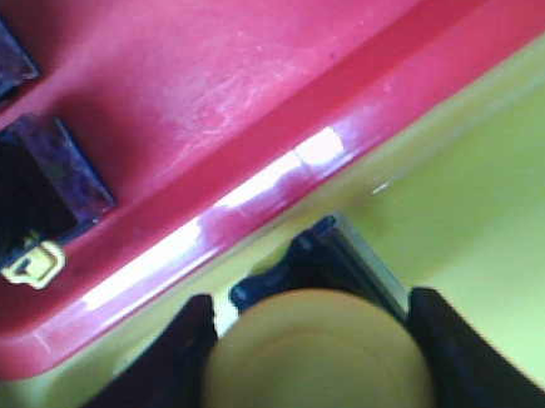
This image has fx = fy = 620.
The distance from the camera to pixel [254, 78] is 17.8cm.
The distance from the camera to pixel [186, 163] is 18.7cm.
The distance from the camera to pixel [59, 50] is 18.6cm.
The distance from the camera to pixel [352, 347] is 9.7cm.
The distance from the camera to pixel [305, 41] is 17.4cm.
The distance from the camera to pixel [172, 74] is 18.2cm.
